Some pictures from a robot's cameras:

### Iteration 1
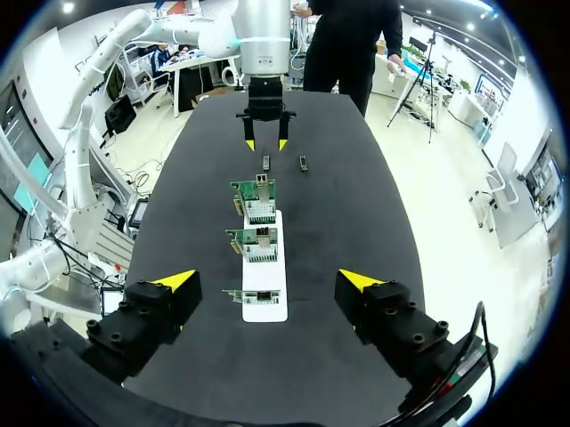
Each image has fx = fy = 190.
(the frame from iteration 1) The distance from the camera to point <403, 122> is 194.7 cm.

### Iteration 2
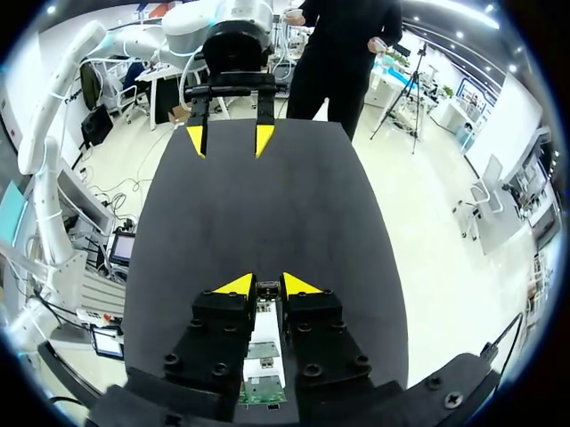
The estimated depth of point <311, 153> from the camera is 58.0 cm.
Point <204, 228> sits 42.9 cm from the camera.
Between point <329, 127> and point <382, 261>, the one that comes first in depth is point <382, 261>.
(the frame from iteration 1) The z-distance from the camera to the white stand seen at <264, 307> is 30.5 cm.
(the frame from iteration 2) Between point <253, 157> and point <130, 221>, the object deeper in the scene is point <130, 221>.
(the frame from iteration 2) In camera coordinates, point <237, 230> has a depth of 43.2 cm.
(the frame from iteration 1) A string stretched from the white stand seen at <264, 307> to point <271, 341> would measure 6.7 cm.
